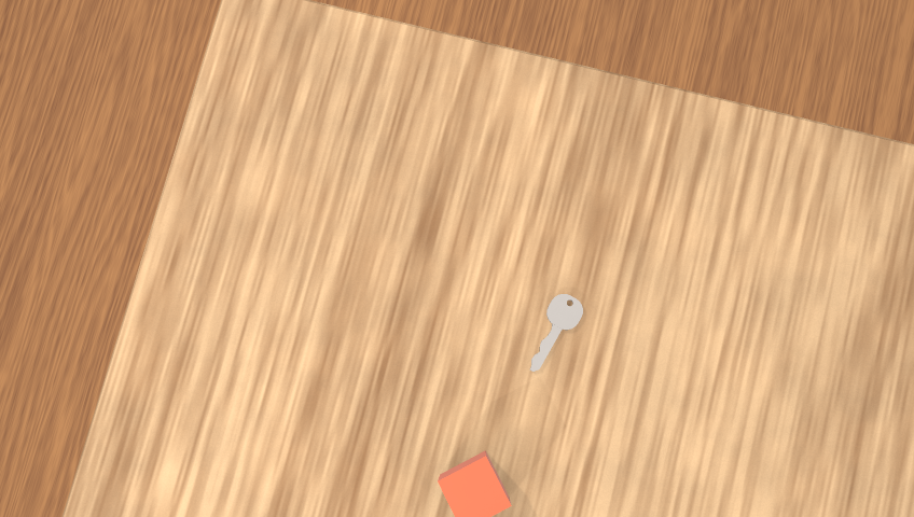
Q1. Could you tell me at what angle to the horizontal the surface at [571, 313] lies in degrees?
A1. 0

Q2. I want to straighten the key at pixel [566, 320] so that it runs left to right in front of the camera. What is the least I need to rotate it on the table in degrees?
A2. 60

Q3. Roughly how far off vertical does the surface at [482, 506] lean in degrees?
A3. 90

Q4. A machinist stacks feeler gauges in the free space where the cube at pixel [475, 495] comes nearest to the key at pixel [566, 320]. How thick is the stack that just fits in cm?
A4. 5.5

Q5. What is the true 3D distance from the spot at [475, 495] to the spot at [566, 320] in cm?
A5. 11.8

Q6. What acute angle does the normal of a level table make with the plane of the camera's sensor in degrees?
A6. 83

